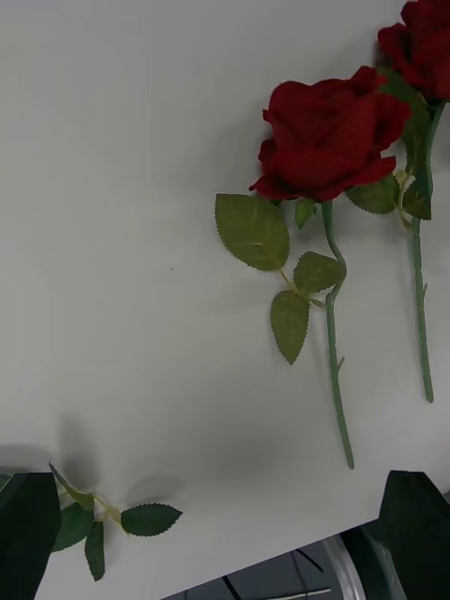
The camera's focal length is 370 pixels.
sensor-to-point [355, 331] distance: 303 mm
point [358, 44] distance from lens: 250 mm
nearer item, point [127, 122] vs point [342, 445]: point [127, 122]
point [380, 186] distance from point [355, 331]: 115 mm
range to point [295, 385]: 301 mm
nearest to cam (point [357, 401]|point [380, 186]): point [380, 186]
